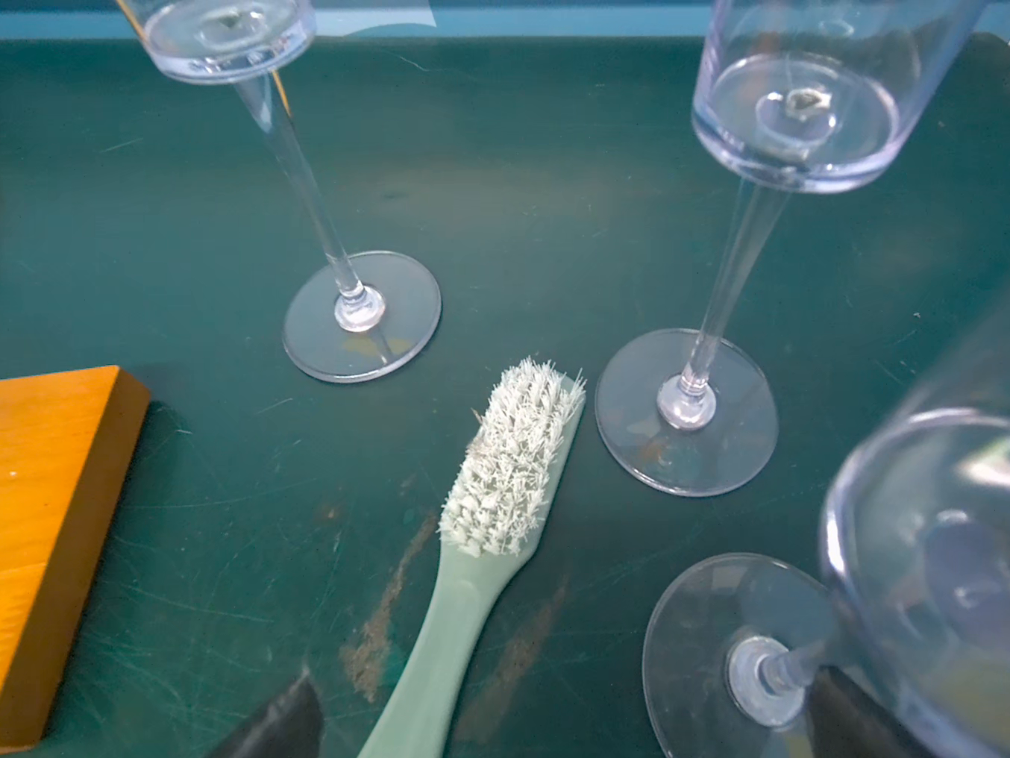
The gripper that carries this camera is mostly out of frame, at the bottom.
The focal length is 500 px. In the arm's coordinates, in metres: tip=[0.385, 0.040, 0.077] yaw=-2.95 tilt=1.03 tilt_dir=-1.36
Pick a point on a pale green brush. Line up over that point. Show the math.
Pale green brush: at (497, 508)
Going straight down, the gripper lands at: (554, 713)
Error right in the image: about -0.019 m
Error up in the image: about 0.056 m
Image right, in the arm's axes = (cos(yaw), sin(yaw)) = (cos(-2.95), sin(-2.95)) = (-0.982, -0.190)
Image up, in the arm's axes = (-sin(yaw), cos(yaw)) = (0.190, -0.982)
Move = error right * image right + error up * image up = -0.019 * (-0.982, -0.190) + 0.056 * (0.190, -0.982) = (0.029, -0.051) m
Goal = tip + move = (0.385, 0.040) + (0.029, -0.051) = (0.414, -0.011) m
Distance to move = sqrt(0.029^2 + (-0.051)^2) = 0.059 m
Lined up already (within 0.02 m)? 0.059 >= 0.02, so no
